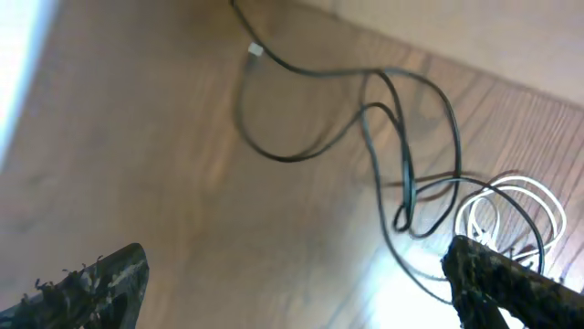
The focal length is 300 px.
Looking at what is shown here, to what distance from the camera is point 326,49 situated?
38.1 centimetres

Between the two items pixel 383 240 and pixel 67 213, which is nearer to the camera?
pixel 383 240

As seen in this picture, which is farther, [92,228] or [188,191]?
[92,228]

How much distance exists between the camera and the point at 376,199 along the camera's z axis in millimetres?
374

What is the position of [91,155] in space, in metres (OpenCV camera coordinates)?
(-0.299, -0.011, 0.446)

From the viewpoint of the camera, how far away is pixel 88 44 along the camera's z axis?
443mm

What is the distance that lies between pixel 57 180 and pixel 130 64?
0.709ft

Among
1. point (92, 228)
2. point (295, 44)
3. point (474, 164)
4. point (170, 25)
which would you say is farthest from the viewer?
point (92, 228)

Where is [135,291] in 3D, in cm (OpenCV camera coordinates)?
(-4.6, 3.8, 8.7)

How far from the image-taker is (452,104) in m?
0.356

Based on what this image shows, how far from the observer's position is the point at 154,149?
427 millimetres

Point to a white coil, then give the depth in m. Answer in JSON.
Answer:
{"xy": [511, 206], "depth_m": 0.346}

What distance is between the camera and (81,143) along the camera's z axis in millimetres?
448

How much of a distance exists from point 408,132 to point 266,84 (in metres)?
0.192

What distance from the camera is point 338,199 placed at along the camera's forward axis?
38.3 centimetres

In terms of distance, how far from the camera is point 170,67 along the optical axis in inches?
16.54

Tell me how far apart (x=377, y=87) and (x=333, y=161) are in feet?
0.353

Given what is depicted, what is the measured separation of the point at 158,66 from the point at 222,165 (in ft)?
0.566
